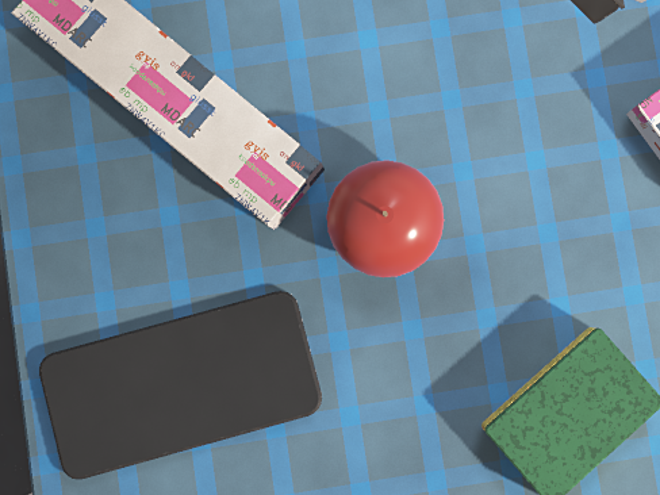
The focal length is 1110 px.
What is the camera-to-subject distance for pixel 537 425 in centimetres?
62.4

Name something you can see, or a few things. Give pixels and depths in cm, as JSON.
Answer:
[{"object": "sponge", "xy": [572, 414], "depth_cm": 62.3}, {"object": "box", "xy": [169, 91], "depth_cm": 63.6}]

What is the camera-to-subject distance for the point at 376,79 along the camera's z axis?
0.668 m

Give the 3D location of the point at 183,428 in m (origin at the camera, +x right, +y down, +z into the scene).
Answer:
(-0.084, 0.104, 0.656)

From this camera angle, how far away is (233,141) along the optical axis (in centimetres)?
63.2

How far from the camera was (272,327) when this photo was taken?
0.656 meters

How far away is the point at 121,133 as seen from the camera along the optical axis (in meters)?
0.675

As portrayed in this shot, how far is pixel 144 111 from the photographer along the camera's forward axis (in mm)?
636

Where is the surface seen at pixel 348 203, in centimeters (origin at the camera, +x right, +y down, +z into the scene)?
(1.0, -2.4, 60.9)

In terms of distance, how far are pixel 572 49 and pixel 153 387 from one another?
0.320 metres

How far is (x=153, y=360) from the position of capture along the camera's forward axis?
659mm

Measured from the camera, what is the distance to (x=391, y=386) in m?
0.658

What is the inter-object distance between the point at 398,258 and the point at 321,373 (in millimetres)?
95
